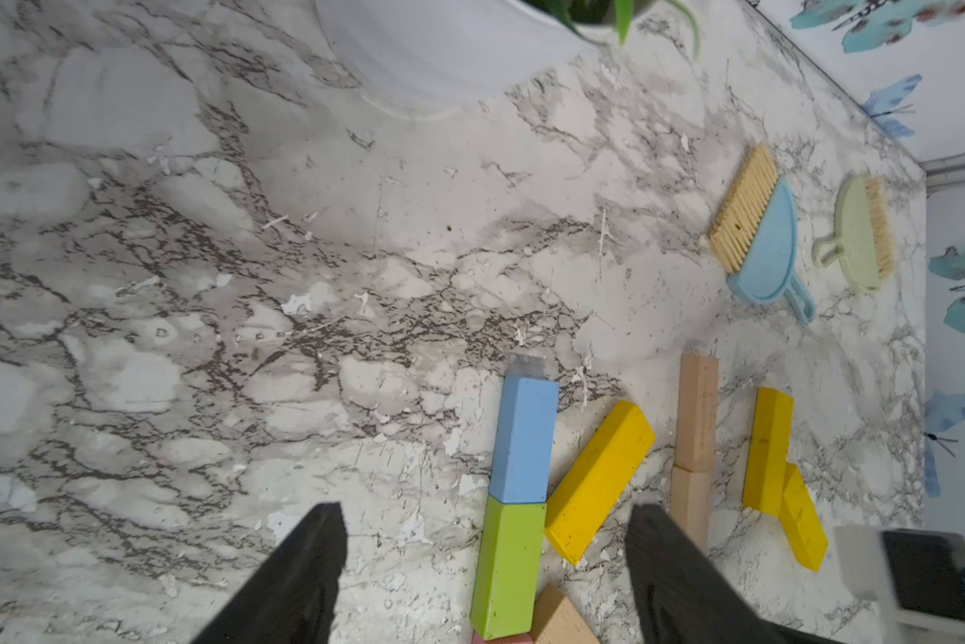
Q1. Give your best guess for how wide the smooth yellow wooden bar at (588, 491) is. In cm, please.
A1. 3.3

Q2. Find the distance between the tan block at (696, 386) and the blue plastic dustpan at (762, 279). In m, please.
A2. 0.133

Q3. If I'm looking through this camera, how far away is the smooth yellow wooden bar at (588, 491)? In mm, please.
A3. 254

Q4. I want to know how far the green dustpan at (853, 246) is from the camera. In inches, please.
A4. 18.5

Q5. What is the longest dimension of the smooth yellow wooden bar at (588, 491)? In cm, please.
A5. 9.2

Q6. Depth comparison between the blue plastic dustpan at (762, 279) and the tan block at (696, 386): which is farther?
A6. blue plastic dustpan

